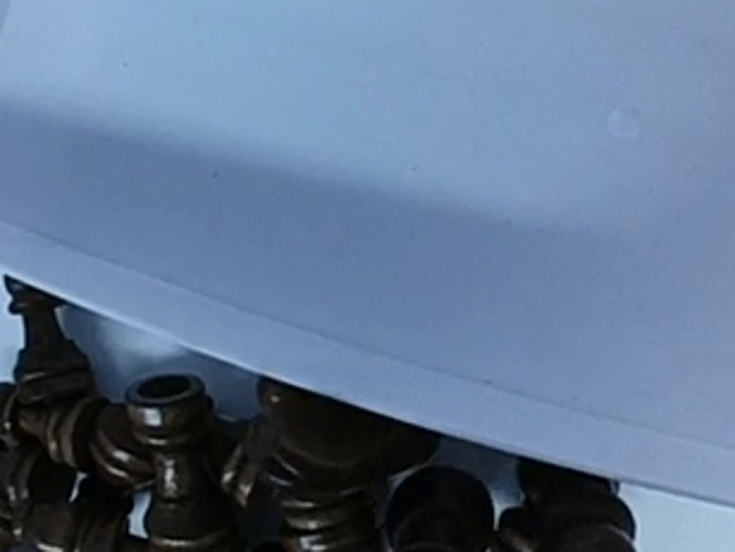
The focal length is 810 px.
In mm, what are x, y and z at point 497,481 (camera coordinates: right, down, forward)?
(22, 36, 138)

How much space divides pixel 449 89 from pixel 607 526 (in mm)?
77

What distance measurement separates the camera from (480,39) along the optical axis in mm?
135

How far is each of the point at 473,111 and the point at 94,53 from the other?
0.076 metres

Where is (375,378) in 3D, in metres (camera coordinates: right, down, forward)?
(0.001, 0.016, 0.124)

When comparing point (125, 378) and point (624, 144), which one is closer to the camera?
point (624, 144)

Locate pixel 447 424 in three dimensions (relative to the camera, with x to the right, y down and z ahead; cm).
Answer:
(1.1, 2.0, 11.0)

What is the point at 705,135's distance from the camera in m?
0.128

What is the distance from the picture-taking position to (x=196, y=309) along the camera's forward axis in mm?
136

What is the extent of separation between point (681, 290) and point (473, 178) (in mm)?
41

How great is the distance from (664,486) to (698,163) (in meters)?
0.056

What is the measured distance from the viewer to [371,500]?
0.133 m

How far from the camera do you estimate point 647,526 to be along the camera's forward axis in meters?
0.135

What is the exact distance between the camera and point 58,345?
0.483 ft

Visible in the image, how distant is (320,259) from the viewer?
0.143m

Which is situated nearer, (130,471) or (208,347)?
(208,347)

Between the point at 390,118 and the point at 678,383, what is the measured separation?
68mm

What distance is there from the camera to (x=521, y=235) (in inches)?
5.36

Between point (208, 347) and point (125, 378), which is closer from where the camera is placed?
point (208, 347)

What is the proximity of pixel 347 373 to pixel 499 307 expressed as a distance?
0.030 meters

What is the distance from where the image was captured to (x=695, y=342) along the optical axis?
13.1cm
